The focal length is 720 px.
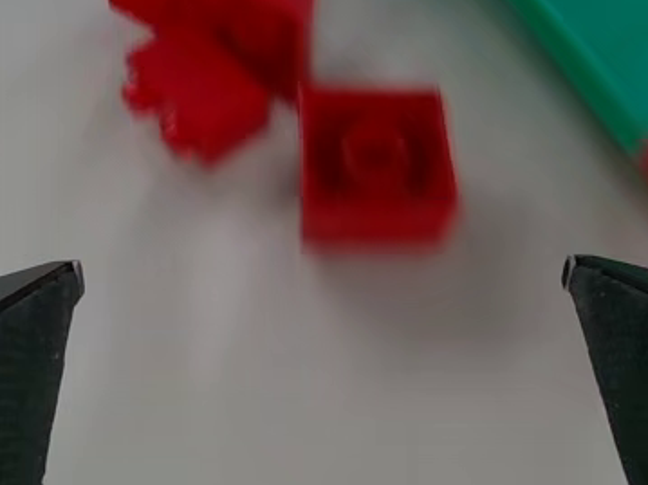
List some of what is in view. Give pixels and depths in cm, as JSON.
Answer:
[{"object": "red blocks", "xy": [269, 64], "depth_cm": 17.6}]

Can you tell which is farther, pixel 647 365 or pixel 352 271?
pixel 352 271

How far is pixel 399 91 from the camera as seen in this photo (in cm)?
16.0

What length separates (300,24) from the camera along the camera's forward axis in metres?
0.16

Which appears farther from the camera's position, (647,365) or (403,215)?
(403,215)

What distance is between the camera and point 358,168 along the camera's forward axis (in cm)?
15.8

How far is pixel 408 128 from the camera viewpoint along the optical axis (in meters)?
0.16

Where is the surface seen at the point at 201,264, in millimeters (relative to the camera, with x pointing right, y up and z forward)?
(-30, -5, 174)

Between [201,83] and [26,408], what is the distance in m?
0.11

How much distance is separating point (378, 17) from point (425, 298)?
0.283ft

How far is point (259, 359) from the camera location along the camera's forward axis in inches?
6.39

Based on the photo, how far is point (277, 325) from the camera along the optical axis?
16.7 centimetres

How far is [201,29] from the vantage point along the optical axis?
17.7 cm

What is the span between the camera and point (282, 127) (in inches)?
7.42

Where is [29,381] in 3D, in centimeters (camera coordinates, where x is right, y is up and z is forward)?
(-3.4, -1.6, 8.2)

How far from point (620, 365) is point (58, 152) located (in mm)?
145

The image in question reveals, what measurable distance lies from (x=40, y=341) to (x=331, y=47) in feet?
0.45
